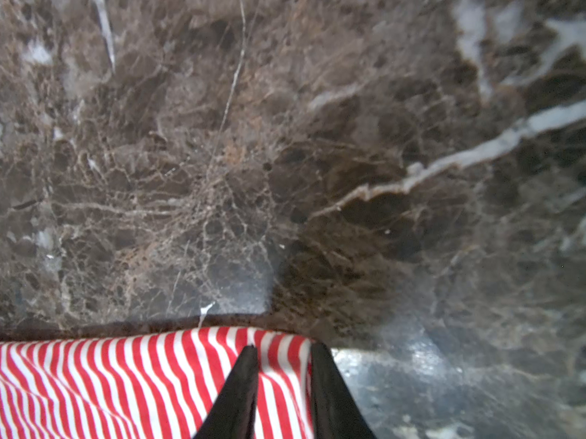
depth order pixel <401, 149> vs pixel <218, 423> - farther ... pixel <401, 149>
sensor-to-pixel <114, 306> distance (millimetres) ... 121
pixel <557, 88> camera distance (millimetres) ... 71
